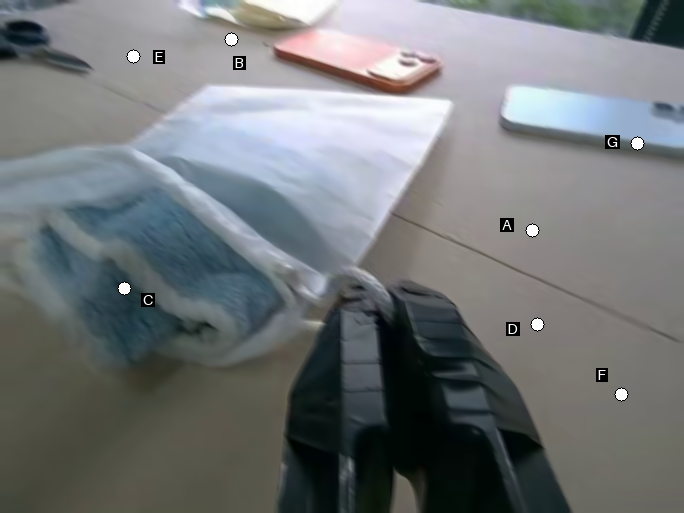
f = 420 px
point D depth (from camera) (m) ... 0.191
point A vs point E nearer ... point A
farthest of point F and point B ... point B
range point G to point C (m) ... 0.321
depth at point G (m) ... 0.281
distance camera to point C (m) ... 0.155
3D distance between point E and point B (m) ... 0.107
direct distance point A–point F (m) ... 0.099
